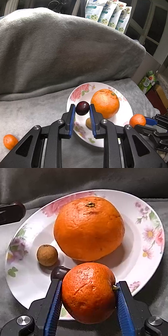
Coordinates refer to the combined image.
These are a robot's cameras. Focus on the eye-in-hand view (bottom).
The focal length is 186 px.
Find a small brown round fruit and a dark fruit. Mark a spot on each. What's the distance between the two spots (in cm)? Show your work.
Small brown round fruit: at (47, 254), depth ≈ 20.0 cm
Dark fruit: at (59, 272), depth ≈ 18.3 cm
Offset in the image plane ≈ 2.3 cm
Depth offset = 20.0 − 18.3 = 1.7 cm
Distance = √(offset in the image plane² + depth offset²) = √(2.3² + 1.7²) = 2.9 cm
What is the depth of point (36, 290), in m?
0.179
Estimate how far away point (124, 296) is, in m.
0.097
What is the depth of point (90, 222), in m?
0.170
